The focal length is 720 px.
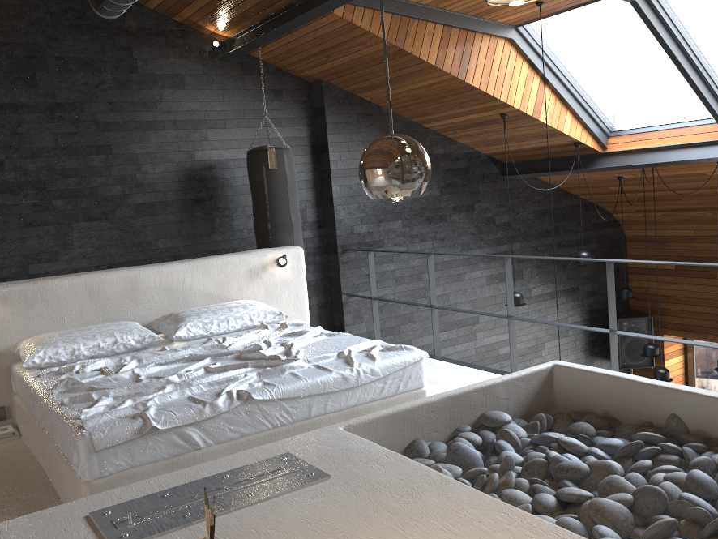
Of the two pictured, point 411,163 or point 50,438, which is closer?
point 411,163

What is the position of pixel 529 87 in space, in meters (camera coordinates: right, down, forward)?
(1.62, -1.73, 6.86)

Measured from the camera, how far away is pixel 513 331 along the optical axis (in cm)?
558

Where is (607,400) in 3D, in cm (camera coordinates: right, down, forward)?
(113, 60, 329)

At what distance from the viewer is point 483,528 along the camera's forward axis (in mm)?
1946

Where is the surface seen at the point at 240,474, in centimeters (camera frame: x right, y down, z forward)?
(-40, 70, 244)

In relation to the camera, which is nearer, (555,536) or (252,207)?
(555,536)

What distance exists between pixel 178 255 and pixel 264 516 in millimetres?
4791

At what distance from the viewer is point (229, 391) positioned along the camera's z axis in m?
3.27

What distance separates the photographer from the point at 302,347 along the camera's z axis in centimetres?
418

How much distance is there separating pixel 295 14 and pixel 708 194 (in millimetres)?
5135

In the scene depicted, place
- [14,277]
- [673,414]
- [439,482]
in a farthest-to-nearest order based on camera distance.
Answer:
[14,277], [673,414], [439,482]

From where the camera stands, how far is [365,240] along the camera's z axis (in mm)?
7560

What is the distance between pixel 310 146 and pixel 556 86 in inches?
98.2

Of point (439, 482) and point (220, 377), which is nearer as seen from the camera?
point (439, 482)

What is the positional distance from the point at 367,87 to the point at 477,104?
1.10m

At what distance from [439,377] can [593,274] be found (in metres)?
4.75

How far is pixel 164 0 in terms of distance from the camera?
20.1ft

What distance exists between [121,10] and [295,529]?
495 cm

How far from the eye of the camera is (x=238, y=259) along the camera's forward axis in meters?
5.34

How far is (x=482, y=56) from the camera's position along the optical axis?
6.52 metres

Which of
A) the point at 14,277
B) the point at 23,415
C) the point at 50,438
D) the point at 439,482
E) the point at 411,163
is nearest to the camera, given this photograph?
the point at 411,163

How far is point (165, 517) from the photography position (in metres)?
2.15
